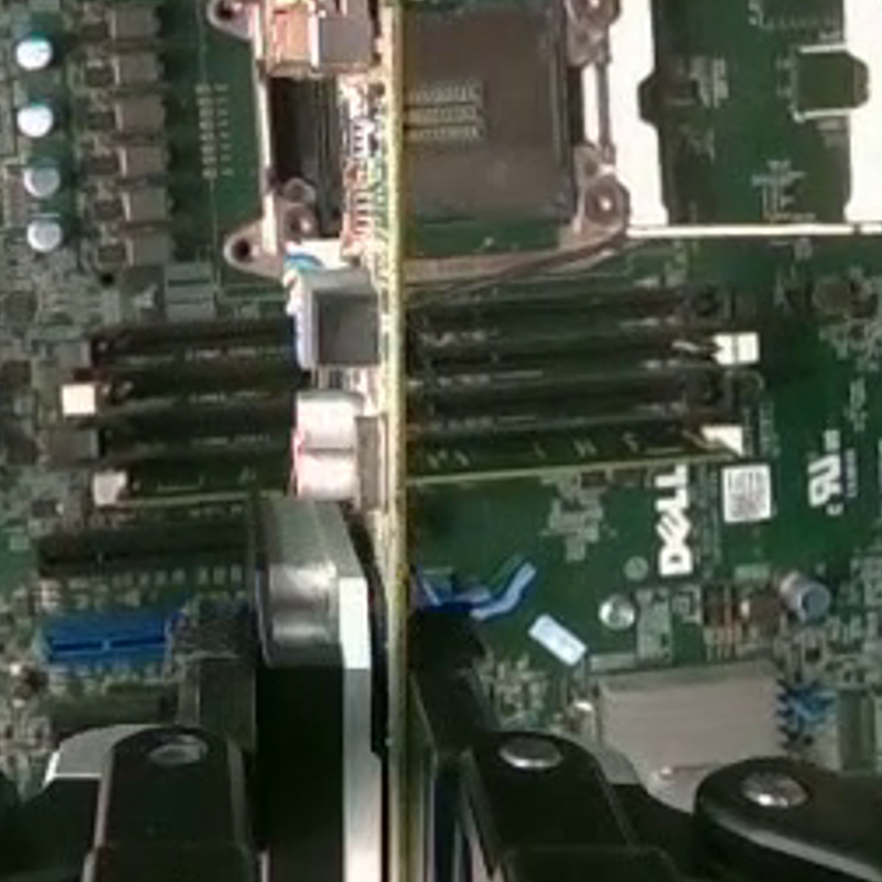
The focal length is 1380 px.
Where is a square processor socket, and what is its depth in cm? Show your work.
Location: (484, 64)
Edges: (481, 4), (492, 217)
Size in pixels = √((492 − 481)² + (217 − 4)²) = 213 px
Physical size ≈ 4.9 cm
Distance = focal length × physical size / size in pixels = 1380 × 4.9 / 213 = 31.7 cm
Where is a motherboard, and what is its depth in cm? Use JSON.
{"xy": [719, 194], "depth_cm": 32.4}
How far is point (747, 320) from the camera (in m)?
0.326
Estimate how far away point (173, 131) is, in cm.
32.0
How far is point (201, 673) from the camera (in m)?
0.131
